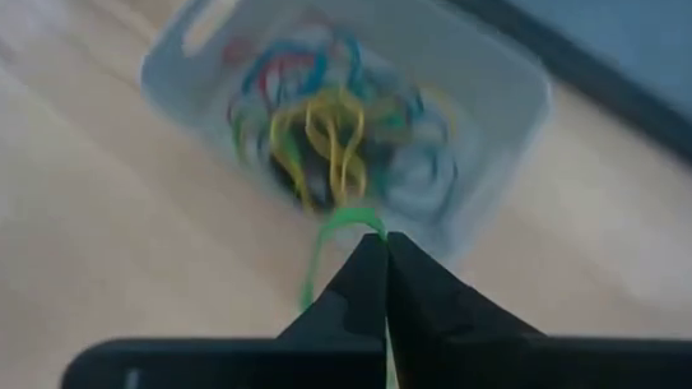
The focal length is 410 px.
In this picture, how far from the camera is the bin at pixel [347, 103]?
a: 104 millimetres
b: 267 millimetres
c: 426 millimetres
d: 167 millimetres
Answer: b: 267 millimetres
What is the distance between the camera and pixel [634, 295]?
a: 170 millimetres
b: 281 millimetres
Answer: b: 281 millimetres
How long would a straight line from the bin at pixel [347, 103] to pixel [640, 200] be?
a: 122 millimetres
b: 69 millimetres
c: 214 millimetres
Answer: c: 214 millimetres
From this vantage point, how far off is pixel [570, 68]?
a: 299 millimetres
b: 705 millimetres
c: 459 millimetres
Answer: a: 299 millimetres
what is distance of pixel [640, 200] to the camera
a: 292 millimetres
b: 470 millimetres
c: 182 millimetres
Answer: a: 292 millimetres
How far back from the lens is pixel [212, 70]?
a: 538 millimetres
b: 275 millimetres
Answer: b: 275 millimetres
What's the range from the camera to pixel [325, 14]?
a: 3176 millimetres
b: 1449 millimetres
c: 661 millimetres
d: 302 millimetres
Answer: d: 302 millimetres
